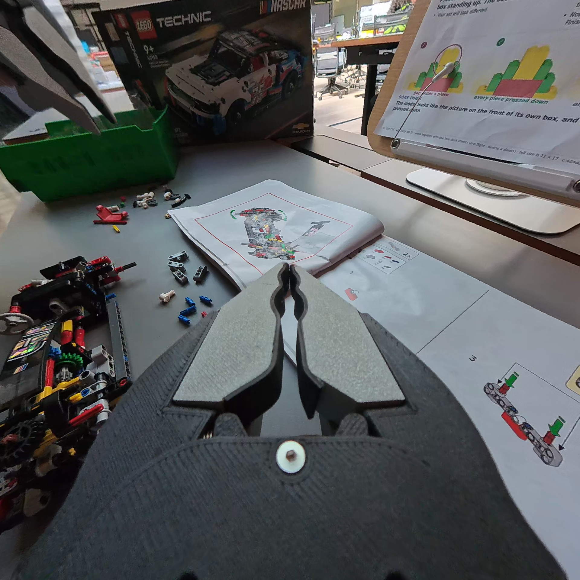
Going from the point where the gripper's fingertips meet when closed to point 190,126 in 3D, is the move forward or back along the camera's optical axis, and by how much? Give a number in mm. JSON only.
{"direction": "forward", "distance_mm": 498}

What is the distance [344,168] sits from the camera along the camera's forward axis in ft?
1.60

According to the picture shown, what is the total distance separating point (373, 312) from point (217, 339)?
171 millimetres

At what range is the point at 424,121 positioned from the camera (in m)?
0.31

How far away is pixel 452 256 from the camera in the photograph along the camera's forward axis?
26.9 centimetres

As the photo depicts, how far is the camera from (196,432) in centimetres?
5.8

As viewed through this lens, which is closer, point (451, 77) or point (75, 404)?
point (75, 404)

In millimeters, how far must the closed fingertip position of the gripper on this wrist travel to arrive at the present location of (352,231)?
165

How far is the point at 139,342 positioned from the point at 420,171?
1.611 feet

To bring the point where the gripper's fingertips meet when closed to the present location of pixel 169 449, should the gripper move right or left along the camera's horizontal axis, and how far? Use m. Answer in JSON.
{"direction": "left", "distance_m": 0.027}

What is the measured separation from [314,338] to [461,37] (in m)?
0.41

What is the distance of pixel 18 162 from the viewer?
0.43 m

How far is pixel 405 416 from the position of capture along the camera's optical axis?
0.202 ft

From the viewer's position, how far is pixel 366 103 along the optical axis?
2.08 metres

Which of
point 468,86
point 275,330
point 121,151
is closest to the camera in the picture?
point 275,330

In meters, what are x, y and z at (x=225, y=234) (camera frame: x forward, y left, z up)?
(0.322, 0.085, 0.073)

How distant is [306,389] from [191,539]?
0.140 feet

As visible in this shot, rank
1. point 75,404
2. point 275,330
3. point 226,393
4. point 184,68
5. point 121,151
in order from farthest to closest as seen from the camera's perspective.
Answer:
point 184,68 → point 121,151 → point 75,404 → point 275,330 → point 226,393

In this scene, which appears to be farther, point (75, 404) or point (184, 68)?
point (184, 68)

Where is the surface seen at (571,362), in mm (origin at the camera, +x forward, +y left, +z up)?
(176, -203, -52)

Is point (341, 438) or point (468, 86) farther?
point (468, 86)

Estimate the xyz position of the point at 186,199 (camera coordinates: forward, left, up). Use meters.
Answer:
(0.443, 0.188, 0.165)

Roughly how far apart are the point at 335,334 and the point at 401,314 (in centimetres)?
15.6

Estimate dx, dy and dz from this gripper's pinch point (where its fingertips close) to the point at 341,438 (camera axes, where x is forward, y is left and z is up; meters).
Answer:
(-0.100, -0.012, -0.046)

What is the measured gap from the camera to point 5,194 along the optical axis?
2715 mm

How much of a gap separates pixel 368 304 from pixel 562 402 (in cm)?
13.9

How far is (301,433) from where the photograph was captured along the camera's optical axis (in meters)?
0.16
